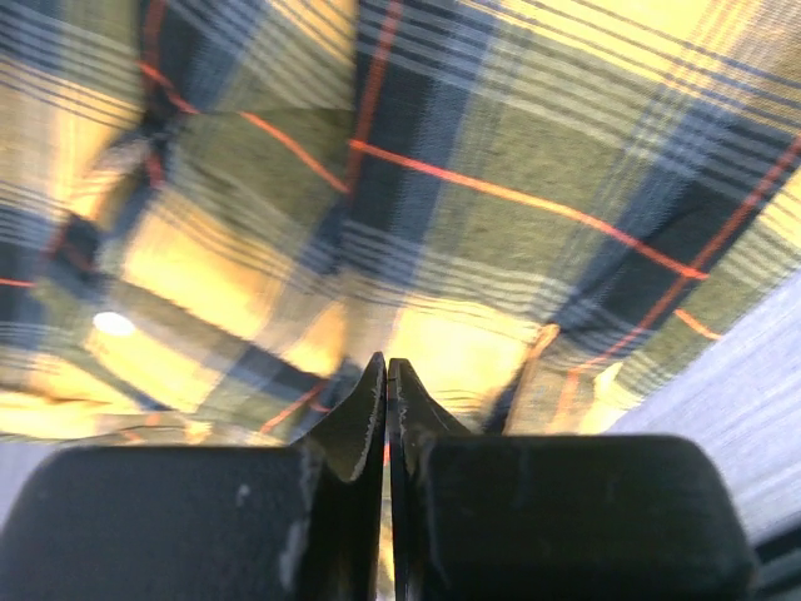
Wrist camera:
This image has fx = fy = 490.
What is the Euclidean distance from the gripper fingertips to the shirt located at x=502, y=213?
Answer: 2.6in, roughly.
